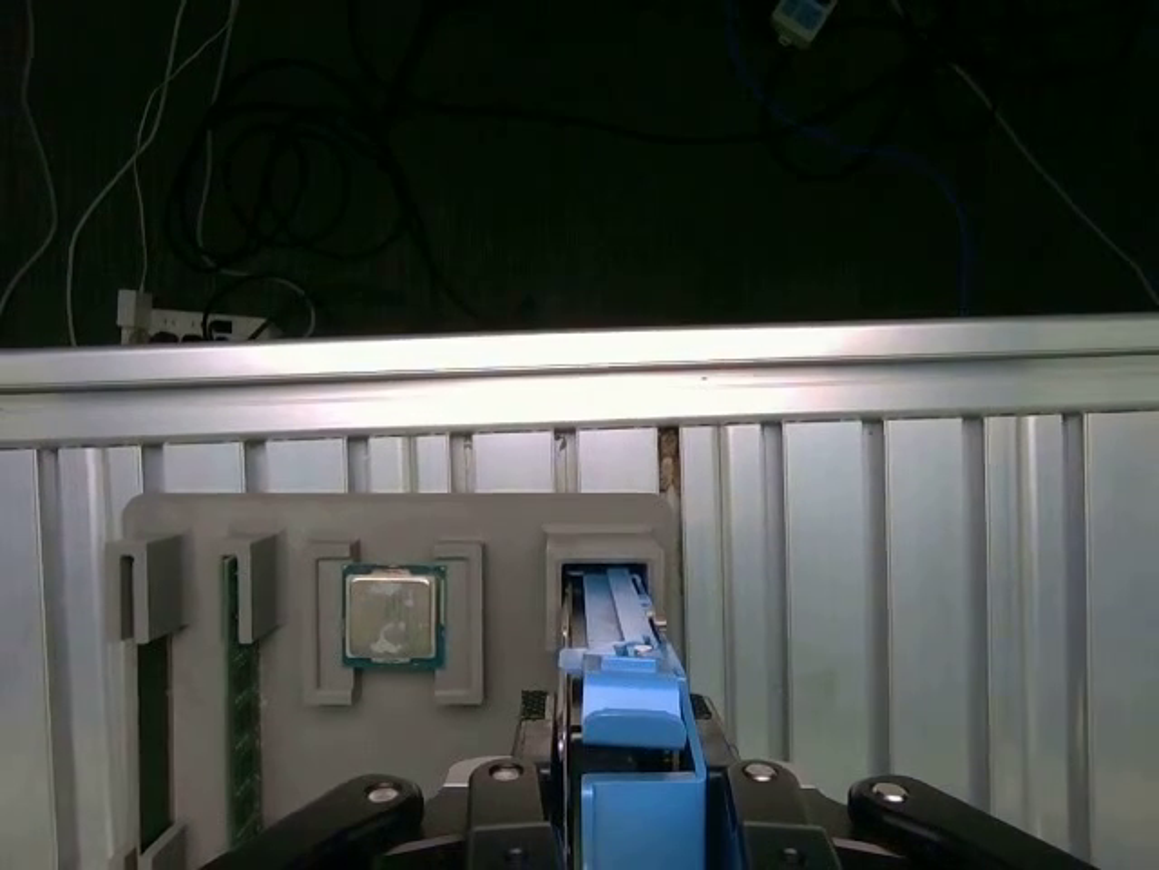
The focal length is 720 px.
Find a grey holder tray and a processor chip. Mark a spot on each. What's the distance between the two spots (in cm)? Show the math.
Grey holder tray: at (509, 526), depth ~ 26.9 cm
Processor chip: at (393, 618), depth ~ 25.6 cm
Difference across the image ~ 5.1 cm
Depth difference = 26.9 - 25.6 = 1.3 cm
Total distance = sqrt(difference across the image**2 + depth difference**2) = sqrt(5.1**2 + 1.3**2) = 5.3 cm
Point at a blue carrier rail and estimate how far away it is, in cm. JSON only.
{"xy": [634, 727], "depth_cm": 12.2}
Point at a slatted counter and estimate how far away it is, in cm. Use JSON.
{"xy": [870, 546], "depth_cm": 28.0}
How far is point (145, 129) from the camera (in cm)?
110.3
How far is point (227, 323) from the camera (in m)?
1.09
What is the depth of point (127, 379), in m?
0.27
